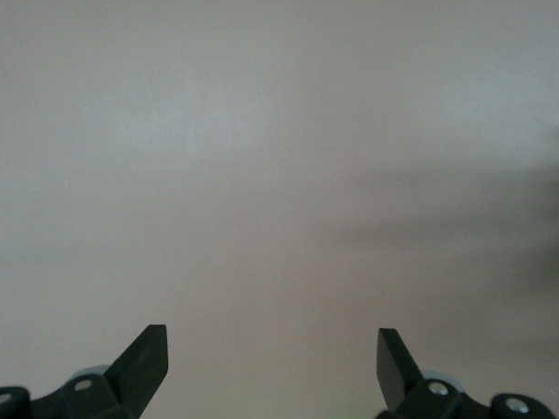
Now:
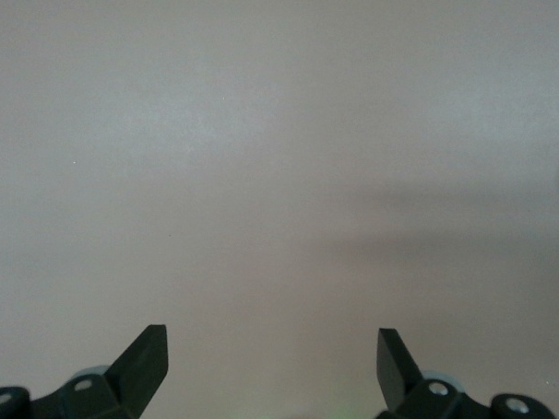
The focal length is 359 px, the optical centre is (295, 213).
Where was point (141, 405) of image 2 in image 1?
on the gripper
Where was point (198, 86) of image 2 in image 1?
[187, 103]
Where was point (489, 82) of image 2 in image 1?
[487, 90]
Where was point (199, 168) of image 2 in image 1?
[191, 187]
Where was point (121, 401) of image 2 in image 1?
on the gripper
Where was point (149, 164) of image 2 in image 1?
[141, 184]
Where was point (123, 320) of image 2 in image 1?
[121, 340]
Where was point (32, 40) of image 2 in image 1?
[18, 63]
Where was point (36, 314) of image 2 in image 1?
[34, 337]
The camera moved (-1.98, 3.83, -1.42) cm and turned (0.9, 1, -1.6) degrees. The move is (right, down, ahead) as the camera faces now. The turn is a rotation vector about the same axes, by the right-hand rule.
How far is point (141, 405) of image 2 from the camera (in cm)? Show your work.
Match in image 1: it moves with the camera, so can't triangulate
Estimated depth ~ 12.5 cm
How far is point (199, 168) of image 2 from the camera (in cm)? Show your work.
Match in image 1: (191, 187)
Lens distortion: small
Corrected for the turn = (191, 187) rotated by (-0.9, -1, 1.6) degrees = (185, 190)
Parallax in y = 190 - 168 = 22 px
Pixels from centre = 190 - 213 = -23 px
Depth = (focal length * move down - pixels from centre * move ahead) / parallax = (359 * 3.83 - (-23) * (-1.42)) / 22 = (1374.97 - 32.66) / 22 = 1342.31 / 22 = 61.0 cm
